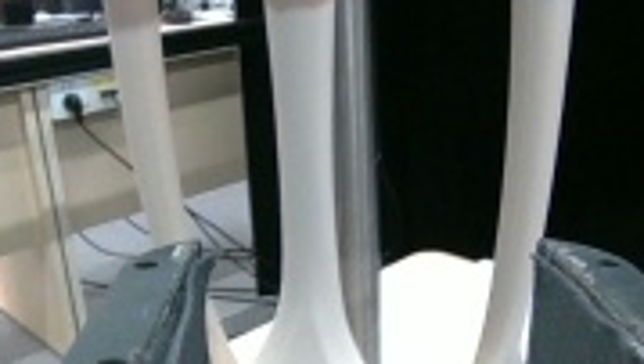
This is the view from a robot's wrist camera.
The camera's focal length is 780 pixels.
Q: Compute the depth of pixel [70, 185] in camera coordinates.
[A] 96cm [B] 57cm [C] 270cm [D] 161cm
A: [D] 161cm
Q: What's the depth of pixel [577, 340] in this frame?
[A] 9cm [B] 14cm
A: [A] 9cm
Q: Looking at this photo, what's the depth of pixel [19, 228]?
[A] 156cm [B] 81cm
A: [A] 156cm
Q: Between pixel [185, 167] and pixel [447, 174], which is at greater depth?
[A] pixel [185, 167] [B] pixel [447, 174]
A: [A] pixel [185, 167]
Q: depth of pixel [581, 174]
[A] 287cm [B] 131cm
A: [B] 131cm
Q: is the camera less than 370cm away from pixel [95, 84]
[A] Yes [B] No
A: [A] Yes
